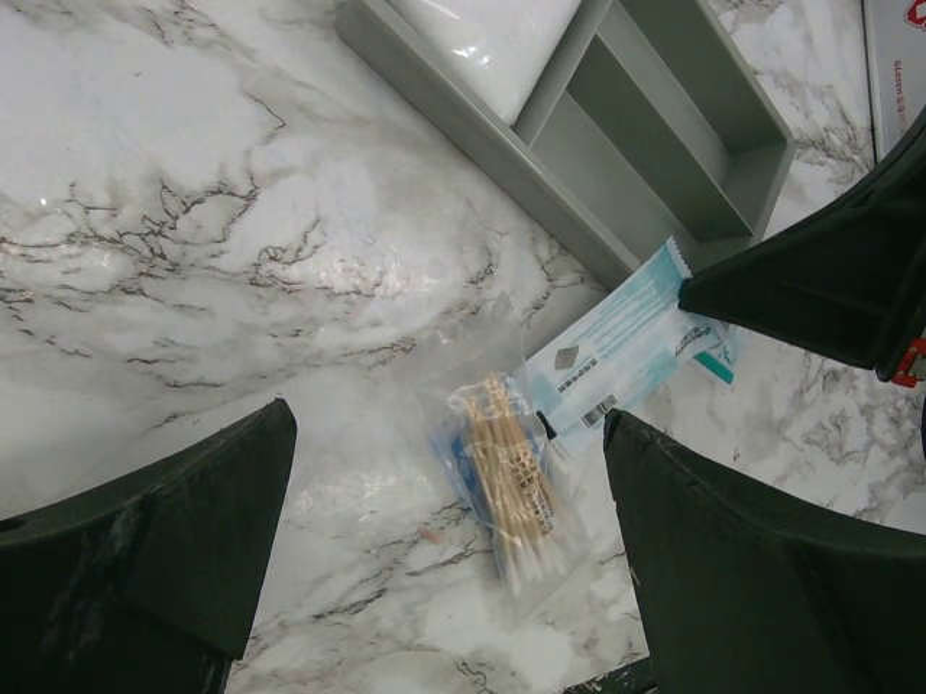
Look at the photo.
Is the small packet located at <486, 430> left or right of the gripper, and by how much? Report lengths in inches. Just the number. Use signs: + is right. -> 0.6
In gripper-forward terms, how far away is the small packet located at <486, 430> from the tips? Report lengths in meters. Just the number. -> 0.050
